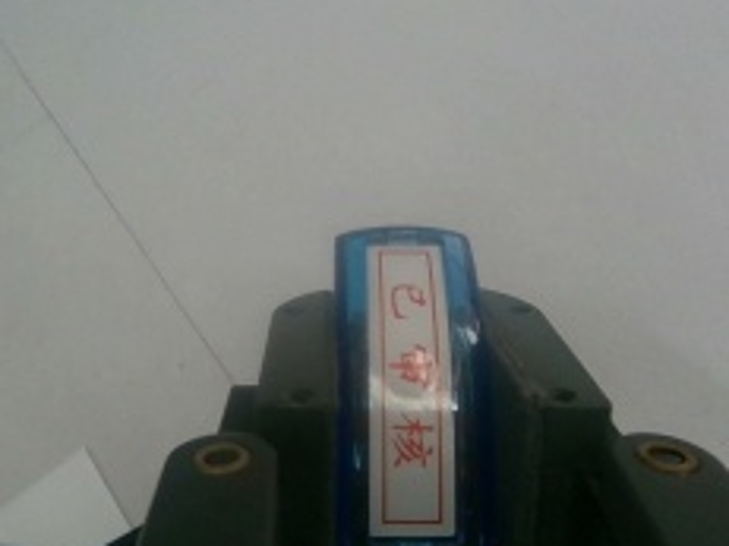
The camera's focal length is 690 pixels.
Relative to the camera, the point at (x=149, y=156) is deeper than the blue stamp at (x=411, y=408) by 4 in.
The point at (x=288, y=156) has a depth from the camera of 7 in.
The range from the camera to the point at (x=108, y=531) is 6 in.
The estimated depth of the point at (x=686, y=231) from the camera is 6 in.
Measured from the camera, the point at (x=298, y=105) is 8 in away.
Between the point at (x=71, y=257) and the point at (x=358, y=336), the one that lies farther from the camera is the point at (x=71, y=257).
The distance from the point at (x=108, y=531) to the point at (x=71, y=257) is 3 in.
